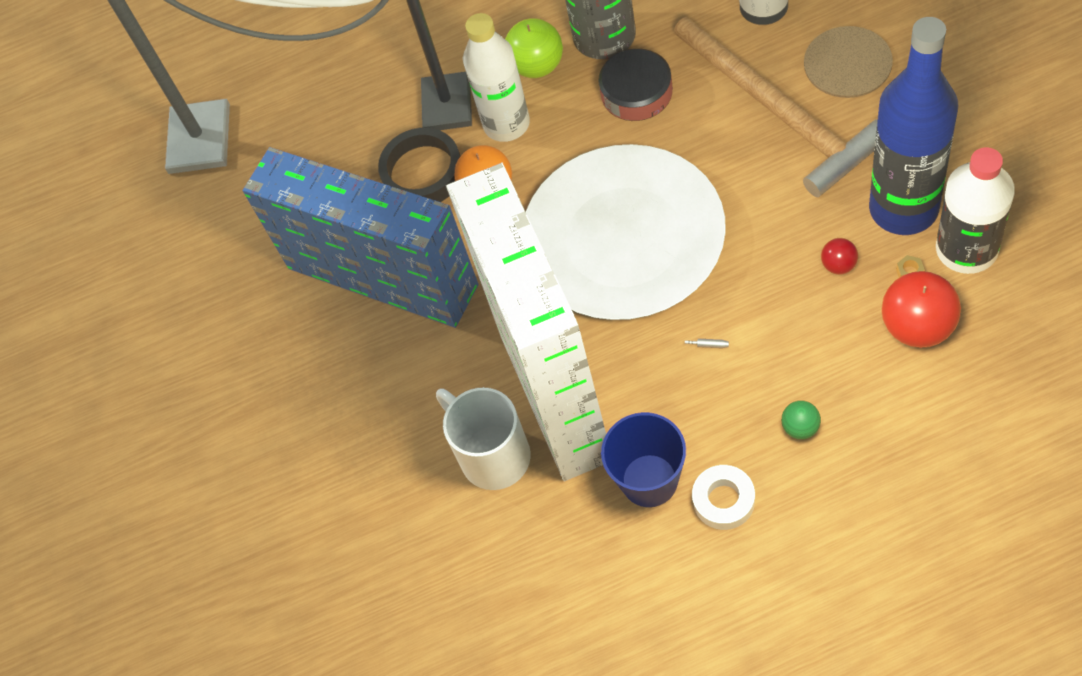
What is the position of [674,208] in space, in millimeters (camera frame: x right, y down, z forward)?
(151, -146, 1637)

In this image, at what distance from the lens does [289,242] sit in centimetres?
160.3

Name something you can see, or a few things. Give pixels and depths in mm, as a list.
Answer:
- box (532, 318): 1254 mm

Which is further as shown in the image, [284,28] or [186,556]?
[284,28]

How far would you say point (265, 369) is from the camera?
1.622m

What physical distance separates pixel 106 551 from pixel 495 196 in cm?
59.6

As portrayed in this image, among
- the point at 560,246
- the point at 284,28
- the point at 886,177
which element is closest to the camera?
the point at 886,177

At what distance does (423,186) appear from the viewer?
1706mm

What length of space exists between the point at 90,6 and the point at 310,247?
580mm

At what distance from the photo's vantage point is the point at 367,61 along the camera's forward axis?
5.921 feet

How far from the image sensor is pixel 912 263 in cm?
155.9

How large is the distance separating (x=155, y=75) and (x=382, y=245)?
1.250ft

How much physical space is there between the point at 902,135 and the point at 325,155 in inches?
27.24

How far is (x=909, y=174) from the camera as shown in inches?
58.33

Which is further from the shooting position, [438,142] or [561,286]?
[438,142]

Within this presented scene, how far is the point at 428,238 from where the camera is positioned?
147.1cm

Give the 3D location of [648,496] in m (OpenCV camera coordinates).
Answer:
(0.106, 0.156, 1.433)

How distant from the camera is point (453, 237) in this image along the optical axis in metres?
1.523
